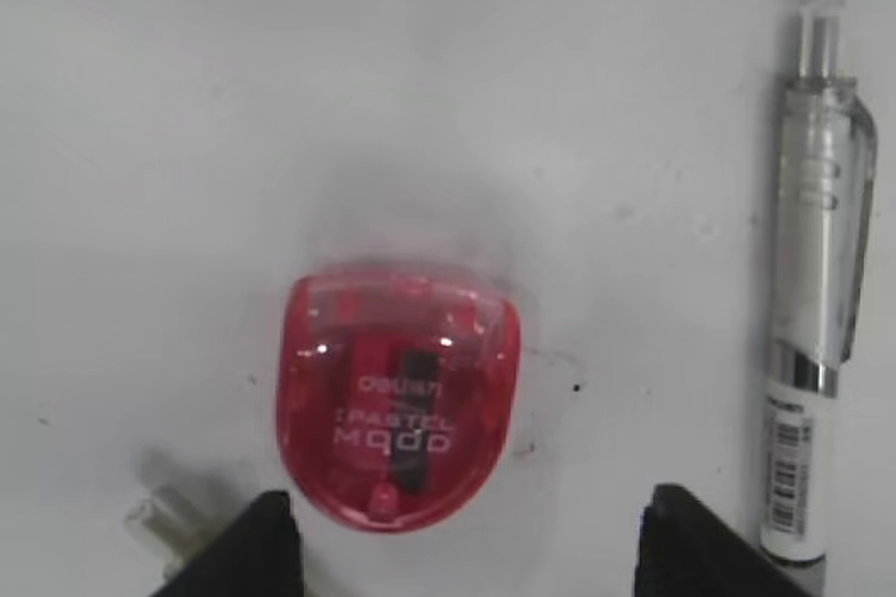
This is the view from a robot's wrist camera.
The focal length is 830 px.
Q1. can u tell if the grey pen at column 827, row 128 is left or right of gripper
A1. right

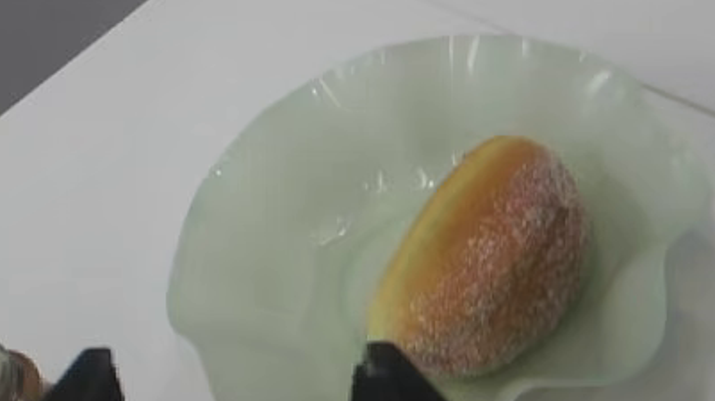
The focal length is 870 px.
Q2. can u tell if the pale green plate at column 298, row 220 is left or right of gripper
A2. right

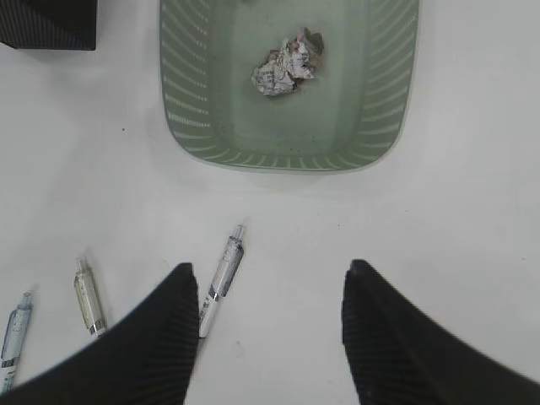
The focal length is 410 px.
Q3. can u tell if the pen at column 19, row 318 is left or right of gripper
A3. left

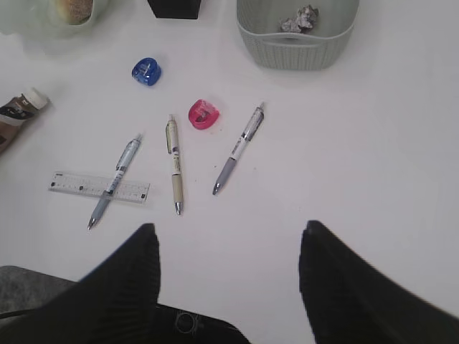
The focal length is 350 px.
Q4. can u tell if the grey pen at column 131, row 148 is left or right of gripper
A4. left

